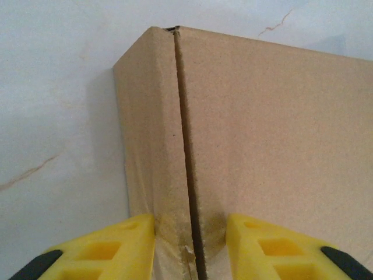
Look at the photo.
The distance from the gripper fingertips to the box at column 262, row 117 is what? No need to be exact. 6 centimetres
